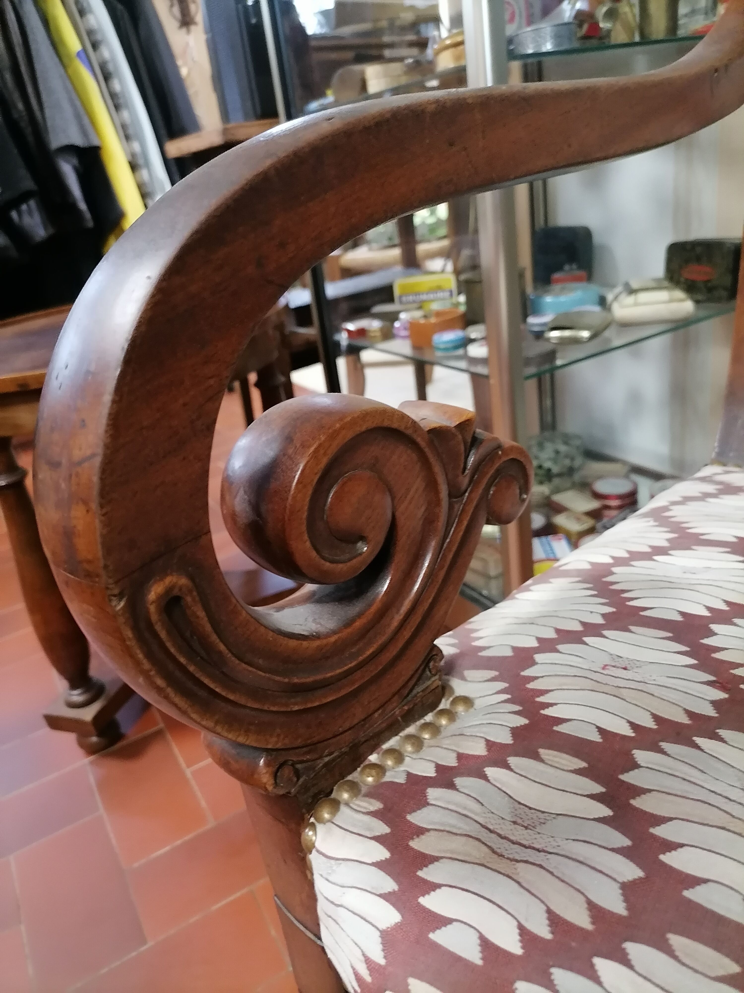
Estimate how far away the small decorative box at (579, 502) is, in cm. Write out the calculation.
Edges: (550, 497), (601, 507)
True size: about 10.8 cm
Apparent size = sqrt((601 - 550)^2 + (507 - 497)^2) = 52 px
Focal length: about 740 px
Depth = focal length * true size / apparent size = 740 * 10.8 / 52 = 153.7 cm
